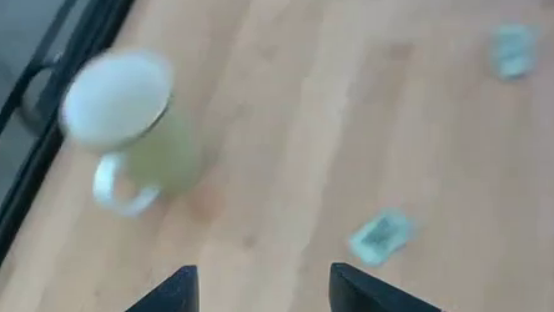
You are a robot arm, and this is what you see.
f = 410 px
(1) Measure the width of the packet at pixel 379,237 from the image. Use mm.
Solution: Approximately 33 mm.
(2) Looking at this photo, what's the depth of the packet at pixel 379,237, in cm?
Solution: Maybe 35.5 cm.
